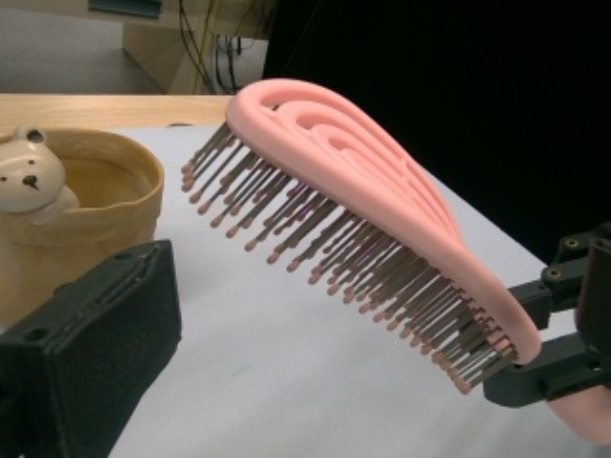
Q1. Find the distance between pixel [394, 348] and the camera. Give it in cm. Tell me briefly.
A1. Pixel [394, 348] sits 28.3 cm from the camera.

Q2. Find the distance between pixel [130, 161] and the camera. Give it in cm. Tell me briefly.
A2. Pixel [130, 161] sits 23.1 cm from the camera.

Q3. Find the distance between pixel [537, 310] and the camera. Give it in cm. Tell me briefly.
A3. Pixel [537, 310] sits 16.7 cm from the camera.

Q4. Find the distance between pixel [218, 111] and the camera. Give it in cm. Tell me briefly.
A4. Pixel [218, 111] sits 49.6 cm from the camera.

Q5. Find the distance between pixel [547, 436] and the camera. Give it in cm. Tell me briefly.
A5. Pixel [547, 436] sits 26.5 cm from the camera.

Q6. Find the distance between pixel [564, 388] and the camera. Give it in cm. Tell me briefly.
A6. Pixel [564, 388] sits 14.3 cm from the camera.

